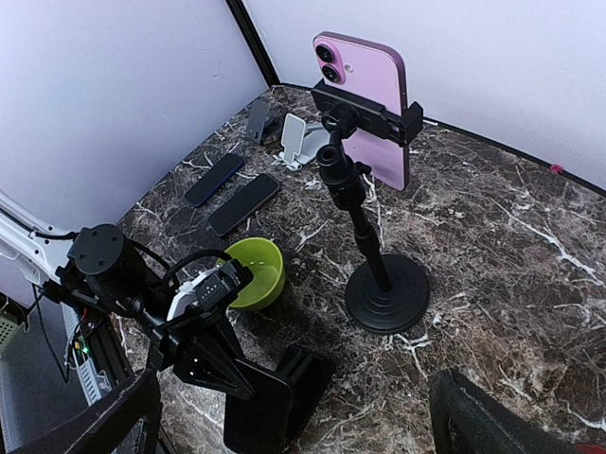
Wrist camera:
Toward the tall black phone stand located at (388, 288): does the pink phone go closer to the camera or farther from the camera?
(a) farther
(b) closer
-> (a) farther
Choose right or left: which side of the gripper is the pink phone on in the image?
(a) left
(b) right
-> (b) right
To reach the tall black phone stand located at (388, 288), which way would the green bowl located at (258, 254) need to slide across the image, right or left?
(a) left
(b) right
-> (b) right
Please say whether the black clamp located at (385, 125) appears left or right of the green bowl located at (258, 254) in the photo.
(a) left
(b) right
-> (b) right
